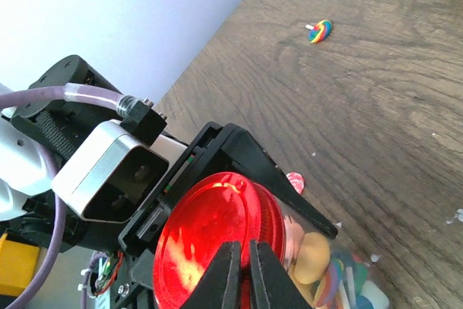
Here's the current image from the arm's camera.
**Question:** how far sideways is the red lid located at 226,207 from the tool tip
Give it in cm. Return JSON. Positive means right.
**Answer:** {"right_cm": -0.7}

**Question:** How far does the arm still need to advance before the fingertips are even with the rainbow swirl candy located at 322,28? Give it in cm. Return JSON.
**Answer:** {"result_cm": 27.8}

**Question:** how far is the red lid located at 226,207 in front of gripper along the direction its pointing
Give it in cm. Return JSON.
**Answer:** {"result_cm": 3.0}

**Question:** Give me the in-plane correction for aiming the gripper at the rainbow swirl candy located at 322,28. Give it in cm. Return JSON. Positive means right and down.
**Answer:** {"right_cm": 8.5, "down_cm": -5.7}

